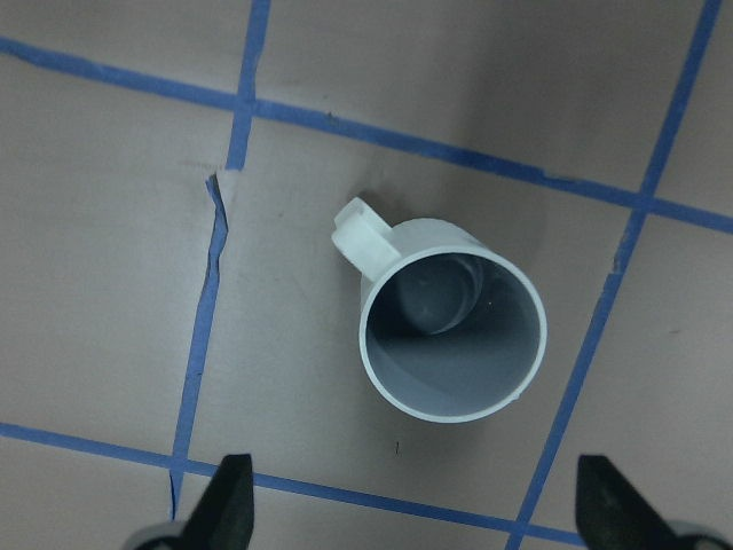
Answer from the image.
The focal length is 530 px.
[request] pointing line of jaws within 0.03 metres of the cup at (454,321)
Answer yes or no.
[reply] No
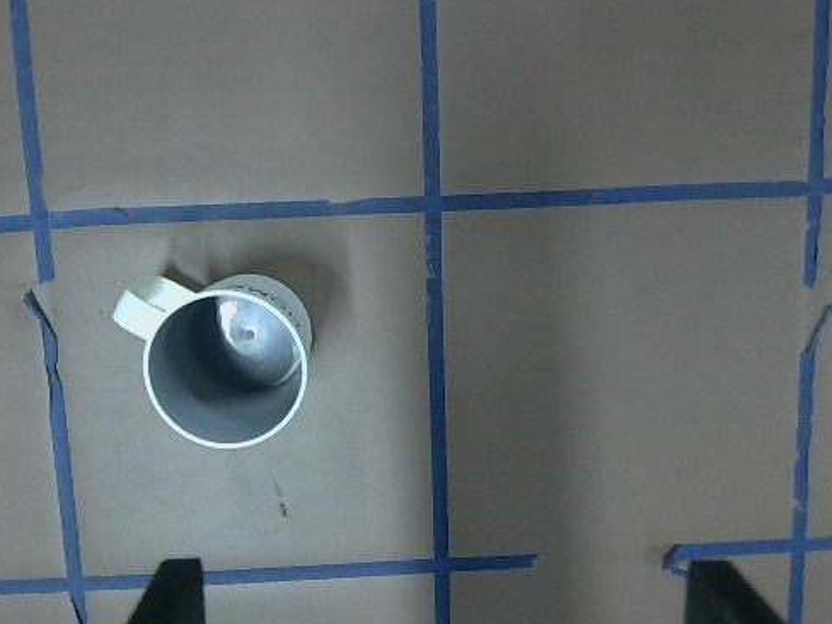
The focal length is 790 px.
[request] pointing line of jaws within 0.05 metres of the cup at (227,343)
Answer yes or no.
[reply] No
